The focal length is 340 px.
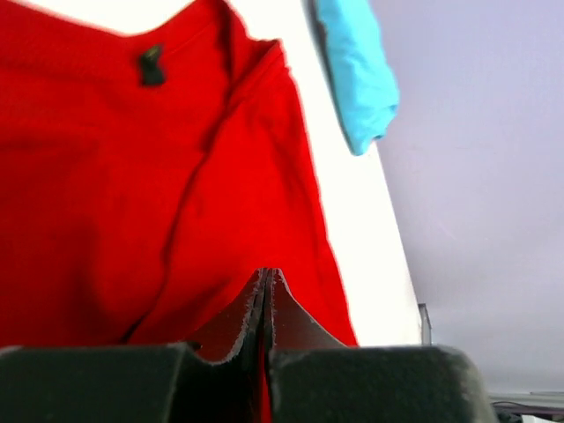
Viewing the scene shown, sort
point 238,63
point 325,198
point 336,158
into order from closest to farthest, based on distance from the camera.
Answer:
point 238,63 < point 325,198 < point 336,158

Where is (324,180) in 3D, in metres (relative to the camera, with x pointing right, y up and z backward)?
(0.038, 0.035, -0.350)

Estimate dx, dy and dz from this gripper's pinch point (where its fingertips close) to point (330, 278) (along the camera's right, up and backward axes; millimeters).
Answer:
(41, -25, -118)

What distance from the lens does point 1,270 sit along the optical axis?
0.291 feet

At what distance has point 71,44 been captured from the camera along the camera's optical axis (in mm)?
118

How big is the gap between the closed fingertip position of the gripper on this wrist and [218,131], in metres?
0.081

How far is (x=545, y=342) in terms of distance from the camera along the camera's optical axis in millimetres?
803

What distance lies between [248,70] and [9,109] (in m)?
0.147

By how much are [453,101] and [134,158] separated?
0.666 meters

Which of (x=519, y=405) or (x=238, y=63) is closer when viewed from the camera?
(x=238, y=63)

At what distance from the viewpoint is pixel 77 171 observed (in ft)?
0.361

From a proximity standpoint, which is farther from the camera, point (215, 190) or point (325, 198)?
point (325, 198)

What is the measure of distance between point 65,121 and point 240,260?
3.89 inches

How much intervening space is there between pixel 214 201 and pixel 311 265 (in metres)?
0.104

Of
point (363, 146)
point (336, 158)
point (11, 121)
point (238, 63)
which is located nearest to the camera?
point (11, 121)

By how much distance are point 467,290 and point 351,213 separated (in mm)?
557

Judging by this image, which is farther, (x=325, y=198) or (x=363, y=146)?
(x=363, y=146)

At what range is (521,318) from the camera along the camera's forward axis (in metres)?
0.796

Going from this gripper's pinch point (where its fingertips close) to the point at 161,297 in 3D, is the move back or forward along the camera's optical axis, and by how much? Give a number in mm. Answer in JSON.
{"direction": "back", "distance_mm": 22}

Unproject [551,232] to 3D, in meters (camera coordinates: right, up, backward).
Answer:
(0.535, -0.036, -0.689)

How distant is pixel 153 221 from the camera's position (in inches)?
5.25

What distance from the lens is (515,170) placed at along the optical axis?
66.2cm

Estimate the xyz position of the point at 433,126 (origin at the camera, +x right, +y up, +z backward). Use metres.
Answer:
(0.288, 0.174, -0.677)

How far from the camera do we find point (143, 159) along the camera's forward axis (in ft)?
0.442

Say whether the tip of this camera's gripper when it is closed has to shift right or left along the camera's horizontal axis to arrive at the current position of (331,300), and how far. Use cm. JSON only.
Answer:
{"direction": "right", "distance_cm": 4.2}

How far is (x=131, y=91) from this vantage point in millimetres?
137

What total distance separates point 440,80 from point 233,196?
0.604 metres
